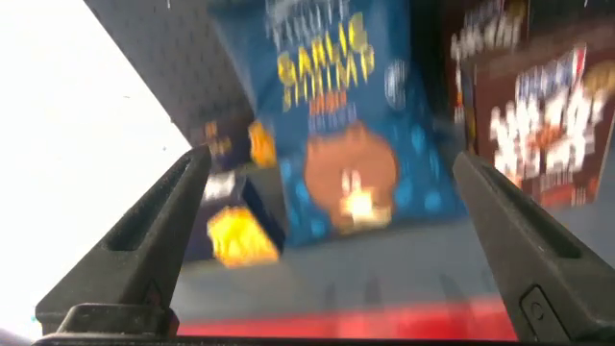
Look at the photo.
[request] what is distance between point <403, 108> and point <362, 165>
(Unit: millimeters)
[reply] 57
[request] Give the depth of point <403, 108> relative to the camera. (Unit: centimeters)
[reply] 26.0
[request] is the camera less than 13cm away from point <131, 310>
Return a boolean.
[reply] True
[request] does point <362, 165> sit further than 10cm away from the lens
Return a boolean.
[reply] True
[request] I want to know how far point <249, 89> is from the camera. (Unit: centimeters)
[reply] 30.6
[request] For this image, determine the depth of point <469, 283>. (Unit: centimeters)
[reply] 26.6
